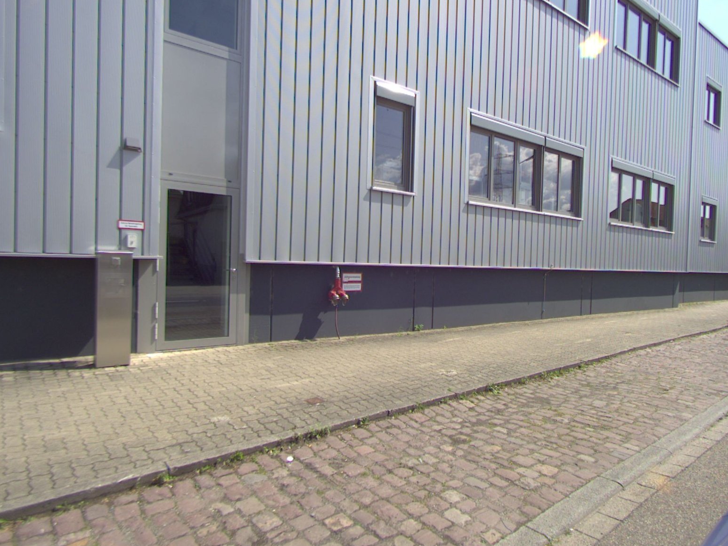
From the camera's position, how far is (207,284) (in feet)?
29.5

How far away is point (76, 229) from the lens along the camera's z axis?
5.50 metres

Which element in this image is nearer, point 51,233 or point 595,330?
point 51,233

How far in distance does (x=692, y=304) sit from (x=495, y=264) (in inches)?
501

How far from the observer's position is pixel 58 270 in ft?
18.5

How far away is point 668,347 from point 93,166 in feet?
32.8

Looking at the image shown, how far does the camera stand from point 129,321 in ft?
18.3

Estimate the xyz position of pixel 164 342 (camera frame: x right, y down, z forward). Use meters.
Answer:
(-2.67, 0.90, 6.36)

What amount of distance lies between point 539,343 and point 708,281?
1694 centimetres

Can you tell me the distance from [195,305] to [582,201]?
9796 mm

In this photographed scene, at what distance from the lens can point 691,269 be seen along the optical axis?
646 inches

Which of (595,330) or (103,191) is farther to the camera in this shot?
(595,330)

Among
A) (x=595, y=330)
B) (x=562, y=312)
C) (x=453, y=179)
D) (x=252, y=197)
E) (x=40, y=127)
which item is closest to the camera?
(x=40, y=127)

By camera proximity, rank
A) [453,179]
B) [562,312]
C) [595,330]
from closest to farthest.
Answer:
[453,179], [595,330], [562,312]

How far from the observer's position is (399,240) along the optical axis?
8.56 meters

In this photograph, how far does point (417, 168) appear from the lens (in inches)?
344

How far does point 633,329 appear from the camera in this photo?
10.4 meters

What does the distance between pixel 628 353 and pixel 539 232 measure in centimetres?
381

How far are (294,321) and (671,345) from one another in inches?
293

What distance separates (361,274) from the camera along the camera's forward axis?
27.3ft

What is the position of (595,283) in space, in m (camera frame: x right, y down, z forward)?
(6.53, 0.30, 12.99)

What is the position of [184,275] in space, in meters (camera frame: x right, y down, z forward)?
(-3.53, 0.06, 9.35)

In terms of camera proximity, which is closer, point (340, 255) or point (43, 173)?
point (43, 173)
